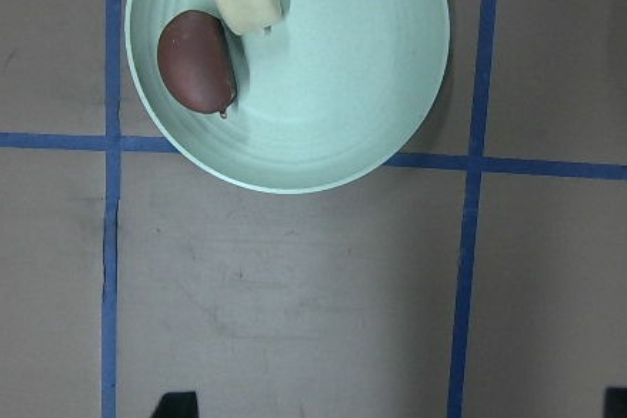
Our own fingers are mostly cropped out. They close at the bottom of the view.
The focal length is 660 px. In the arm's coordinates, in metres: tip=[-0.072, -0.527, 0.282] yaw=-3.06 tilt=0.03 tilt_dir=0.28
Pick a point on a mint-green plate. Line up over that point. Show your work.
Mint-green plate: pixel (336, 87)
Spot straight below the gripper: (377, 205)
Error right in the image ≈ -0.026 m
Error up in the image ≈ 0.079 m
Image right, in the arm's axes = (cos(yaw), sin(yaw)) = (cos(-3.06), sin(-3.06)) = (-0.997, -0.082)
Image up, in the arm's axes = (-sin(yaw), cos(yaw)) = (0.082, -0.997)
Move = error right × image right + error up × image up = -0.026 × (-0.997, -0.082) + 0.079 × (0.082, -0.997) = (0.032, -0.077) m
Goal = tip + move = (-0.072, -0.527) + (0.032, -0.077) = (-0.040, -0.604) m
Distance to move = √(0.032² + (-0.077)²) = 0.083 m
Lined up before the move (within 0.02 m)? 0.083 ≥ 0.02, so no
